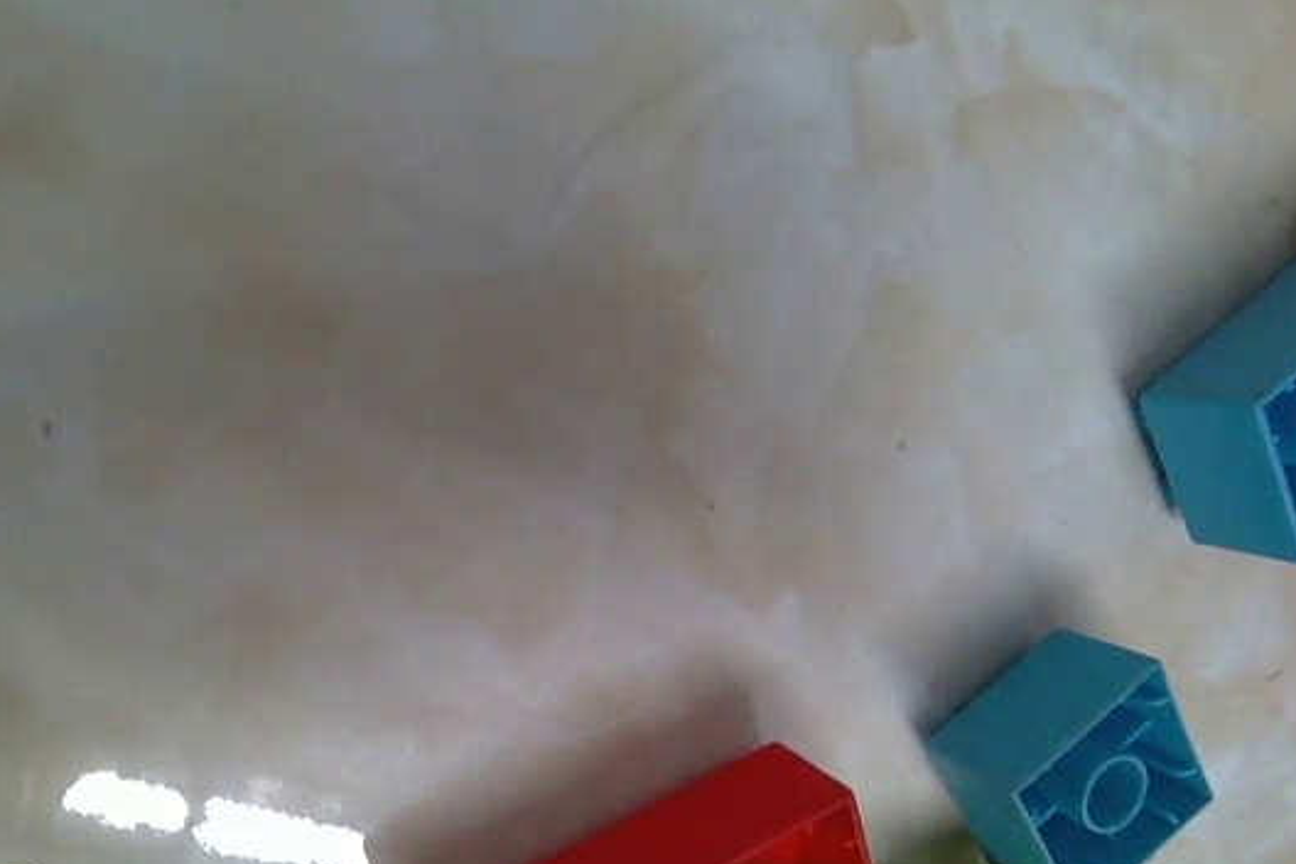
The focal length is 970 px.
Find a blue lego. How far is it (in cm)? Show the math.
Pixel: (1068, 767)
Edges: (984, 845), (1166, 685)
Size in the image = √((1166 - 984)² + (845 - 685)²) = 242 px
Actual size ≈ 3.8 cm
Distance = focal length × actual size / size in the image = 970 × 3.8 / 242 = 15.2 cm
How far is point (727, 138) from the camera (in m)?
0.129
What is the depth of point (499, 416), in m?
0.127
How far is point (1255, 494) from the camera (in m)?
0.149
